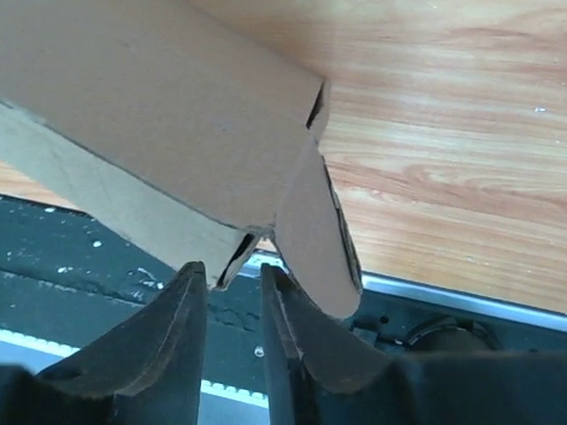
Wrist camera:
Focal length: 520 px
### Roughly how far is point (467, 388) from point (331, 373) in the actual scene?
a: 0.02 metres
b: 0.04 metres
b

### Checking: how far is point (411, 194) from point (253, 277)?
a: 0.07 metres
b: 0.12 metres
b

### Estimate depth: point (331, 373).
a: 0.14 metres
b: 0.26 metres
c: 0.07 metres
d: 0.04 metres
c

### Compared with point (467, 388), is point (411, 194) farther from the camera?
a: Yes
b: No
a

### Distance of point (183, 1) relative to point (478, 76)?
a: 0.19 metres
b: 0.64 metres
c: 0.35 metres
a

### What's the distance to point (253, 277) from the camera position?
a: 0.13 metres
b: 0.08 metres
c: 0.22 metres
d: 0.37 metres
d

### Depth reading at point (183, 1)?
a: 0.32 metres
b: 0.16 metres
a

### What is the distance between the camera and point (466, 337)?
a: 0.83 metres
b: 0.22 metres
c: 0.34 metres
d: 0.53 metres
c

